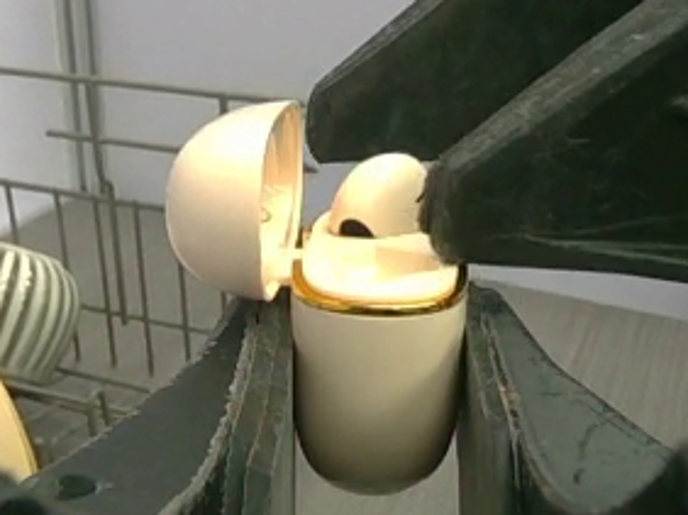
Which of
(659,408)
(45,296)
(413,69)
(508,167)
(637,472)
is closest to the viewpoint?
(637,472)

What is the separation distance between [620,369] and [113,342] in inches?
14.98

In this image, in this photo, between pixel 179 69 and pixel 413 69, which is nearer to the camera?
pixel 413 69

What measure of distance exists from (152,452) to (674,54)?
0.264 feet

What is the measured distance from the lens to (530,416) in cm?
9.2

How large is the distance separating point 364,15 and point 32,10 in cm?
33.5

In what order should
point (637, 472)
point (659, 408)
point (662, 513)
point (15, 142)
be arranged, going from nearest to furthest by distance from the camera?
1. point (662, 513)
2. point (637, 472)
3. point (659, 408)
4. point (15, 142)

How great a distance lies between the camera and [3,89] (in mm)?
933

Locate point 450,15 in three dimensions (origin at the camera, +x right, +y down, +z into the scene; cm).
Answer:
(1.9, -4.4, 17.0)

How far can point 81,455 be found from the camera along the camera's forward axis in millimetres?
86

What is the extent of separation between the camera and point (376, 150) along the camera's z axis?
0.571 feet

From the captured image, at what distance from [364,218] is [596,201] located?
31 millimetres

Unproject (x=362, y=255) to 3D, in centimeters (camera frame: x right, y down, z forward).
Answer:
(0.2, 0.0, 12.4)

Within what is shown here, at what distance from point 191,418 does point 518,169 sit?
51mm

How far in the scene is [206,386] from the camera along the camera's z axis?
0.102 m

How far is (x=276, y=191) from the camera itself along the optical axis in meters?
0.131

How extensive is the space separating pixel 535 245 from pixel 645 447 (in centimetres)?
4.3

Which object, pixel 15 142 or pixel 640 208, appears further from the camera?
pixel 15 142

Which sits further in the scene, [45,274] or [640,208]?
[45,274]

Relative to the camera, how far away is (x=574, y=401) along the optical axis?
0.315 ft

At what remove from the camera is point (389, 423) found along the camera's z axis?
121 millimetres

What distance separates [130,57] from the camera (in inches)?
39.31

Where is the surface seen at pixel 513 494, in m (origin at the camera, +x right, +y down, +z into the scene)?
(0.013, 0.018, 0.076)
